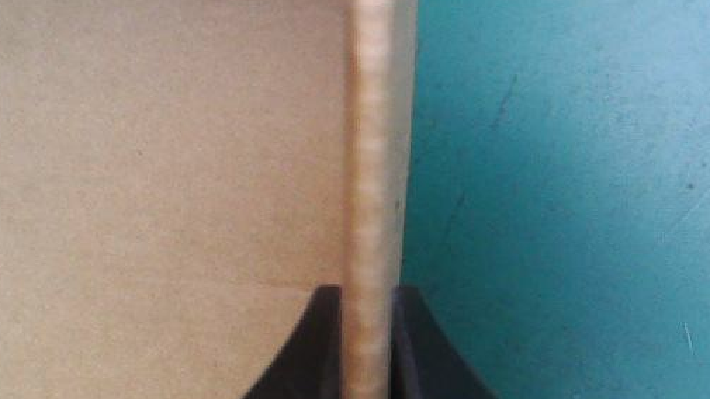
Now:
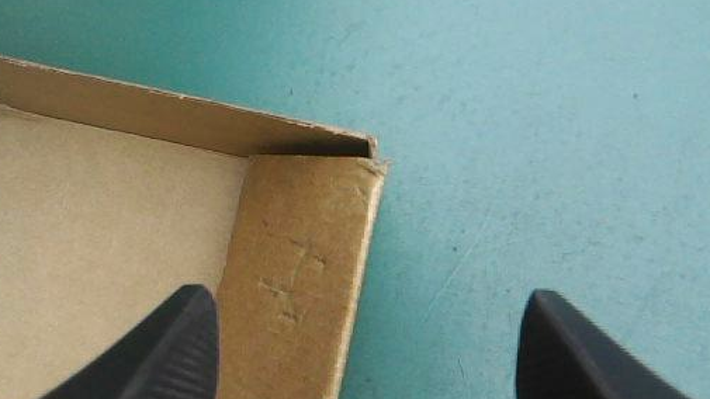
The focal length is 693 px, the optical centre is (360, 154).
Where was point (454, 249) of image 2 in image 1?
[690, 186]
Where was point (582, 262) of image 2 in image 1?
out of view
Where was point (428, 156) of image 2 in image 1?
[663, 69]
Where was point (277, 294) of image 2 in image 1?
moved
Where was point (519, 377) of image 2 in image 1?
on the gripper
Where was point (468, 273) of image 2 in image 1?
[707, 218]
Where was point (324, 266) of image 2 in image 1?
moved
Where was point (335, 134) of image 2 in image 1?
moved
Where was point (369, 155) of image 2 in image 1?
moved
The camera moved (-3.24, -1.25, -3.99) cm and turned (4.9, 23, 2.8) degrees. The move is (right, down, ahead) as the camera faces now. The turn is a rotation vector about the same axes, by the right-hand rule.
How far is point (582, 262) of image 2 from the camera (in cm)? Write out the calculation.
Same point in image 1: out of view, so can't triangulate
Depth by eye ≈ 32.8 cm
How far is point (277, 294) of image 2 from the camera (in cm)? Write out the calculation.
Same point in image 1: it moved, so can't triangulate
Depth by eye ≈ 26.1 cm
